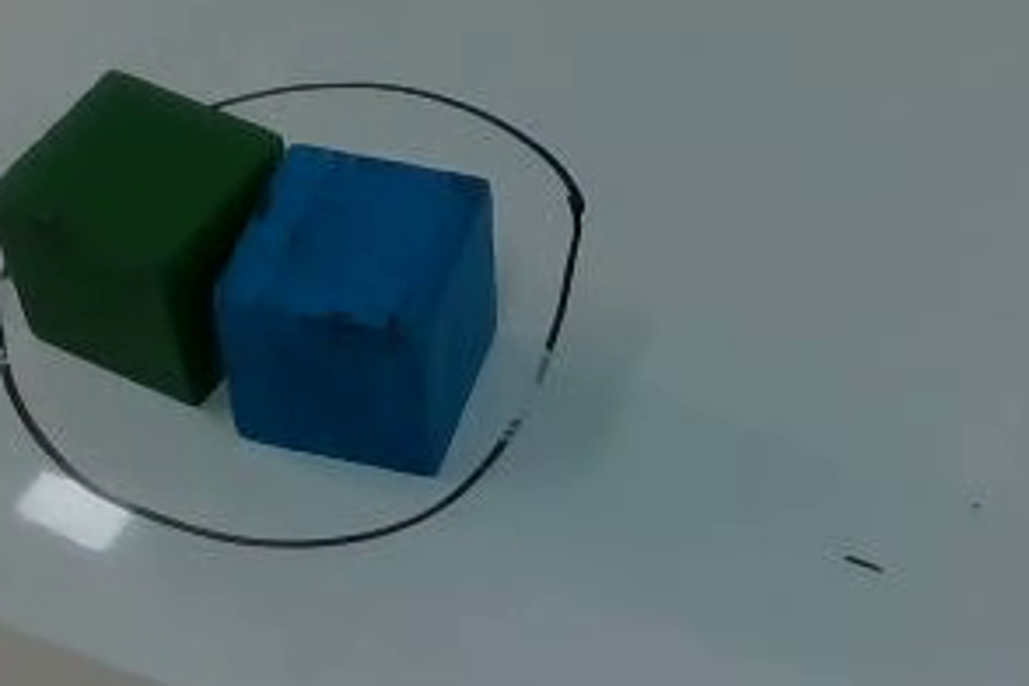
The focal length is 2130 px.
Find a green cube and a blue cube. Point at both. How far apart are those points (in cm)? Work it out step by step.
Green cube: pixel (124, 229), depth ≈ 47.0 cm
Blue cube: pixel (365, 309), depth ≈ 45.0 cm
Difference across the image ≈ 5.8 cm
Depth difference = 47.0 - 45.0 = 2.0 cm
Straight-line distance = √(difference across the image² + depth difference²) = √(5.8² + 2.0²) = 6.1 cm
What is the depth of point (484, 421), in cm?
49.6
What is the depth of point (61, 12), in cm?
60.1
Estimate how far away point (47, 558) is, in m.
0.475
